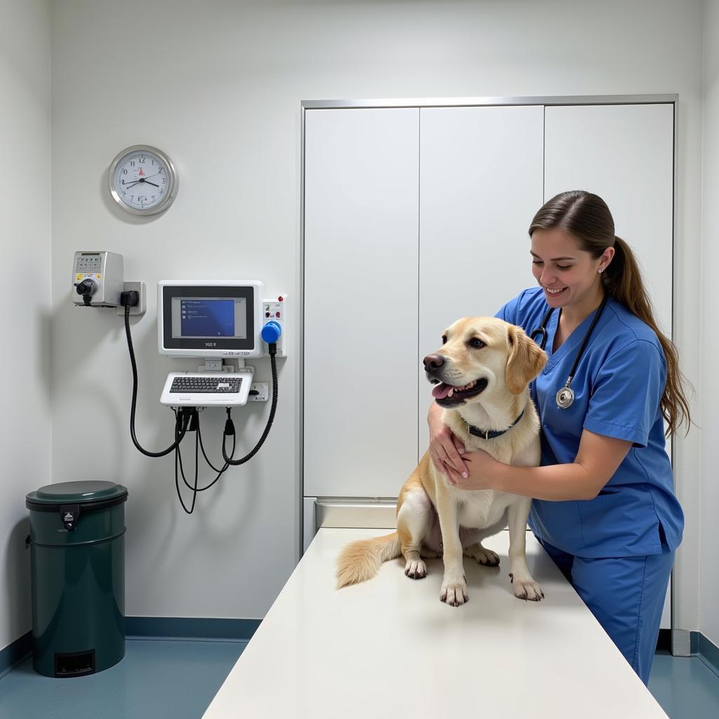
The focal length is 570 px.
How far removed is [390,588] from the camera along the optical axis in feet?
5.08

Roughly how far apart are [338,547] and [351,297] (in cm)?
109

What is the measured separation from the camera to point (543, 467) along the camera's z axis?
138cm

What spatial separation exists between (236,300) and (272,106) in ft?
2.97

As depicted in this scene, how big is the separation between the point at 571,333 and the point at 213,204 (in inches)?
69.3

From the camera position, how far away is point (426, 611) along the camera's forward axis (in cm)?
139

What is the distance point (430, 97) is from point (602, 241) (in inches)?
56.1

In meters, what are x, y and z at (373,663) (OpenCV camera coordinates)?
(0.03, 0.62, 1.16)

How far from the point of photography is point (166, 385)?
8.16 ft

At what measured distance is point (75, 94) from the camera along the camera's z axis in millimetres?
2627

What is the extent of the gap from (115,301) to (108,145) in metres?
0.75

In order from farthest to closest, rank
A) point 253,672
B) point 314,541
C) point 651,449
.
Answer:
point 314,541
point 651,449
point 253,672

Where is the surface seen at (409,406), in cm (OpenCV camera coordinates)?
(23, 21, 254)

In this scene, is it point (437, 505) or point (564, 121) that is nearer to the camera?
point (437, 505)

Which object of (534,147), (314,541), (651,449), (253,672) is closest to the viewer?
(253,672)

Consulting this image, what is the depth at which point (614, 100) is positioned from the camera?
8.10 feet

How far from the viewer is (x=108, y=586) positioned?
2.40 metres

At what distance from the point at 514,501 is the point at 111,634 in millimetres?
1884

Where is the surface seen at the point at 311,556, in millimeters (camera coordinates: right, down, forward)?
(-162, 664, 1907)

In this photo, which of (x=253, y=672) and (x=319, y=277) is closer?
(x=253, y=672)

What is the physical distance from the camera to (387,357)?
100 inches

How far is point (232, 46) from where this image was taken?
2.57 metres

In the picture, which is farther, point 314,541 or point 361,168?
point 361,168
